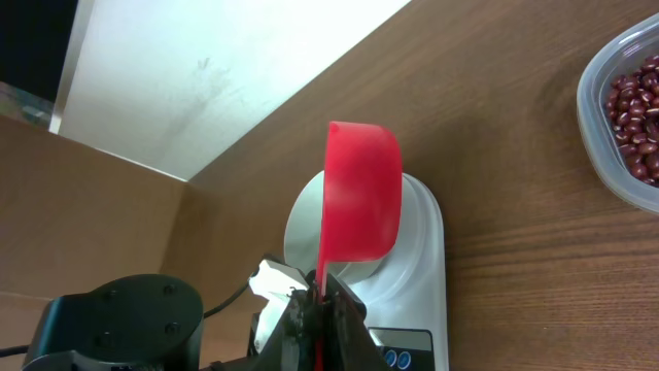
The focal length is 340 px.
Operator: How far is the red scoop at pixel column 361, row 196 from where the picture was taken?
A: 4.1 in
B: 8.9 in
Robot: A
Operator: Work out how far the surface at column 450, row 40 is from the camera's viewpoint.
A: 4.6 in
B: 15.9 in
C: 8.5 in
Robot: B
Operator: Next, the distance between the red scoop at pixel column 361, row 196 and the surface at column 378, row 238.
A: 1.2 in
B: 0.6 in
C: 2.5 in
Robot: B
Operator: Looking at this photo, what's the depth of the surface at column 378, row 238?
A: 1.3 in
B: 4.2 in
C: 0.7 in
D: 2.3 in
Robot: B
Operator: How far is the surface at column 63, row 218 from where the picture was taken?
A: 33.6 in
B: 64.3 in
Robot: A
Operator: From where the camera stands, is the surface at column 459, row 321 or the surface at column 463, row 162 closer?
A: the surface at column 463, row 162
B: the surface at column 459, row 321
Robot: B
Operator: Of the two, the surface at column 150, row 229 and the surface at column 461, row 81, which is closest to the camera?
A: the surface at column 150, row 229
B: the surface at column 461, row 81
Robot: B
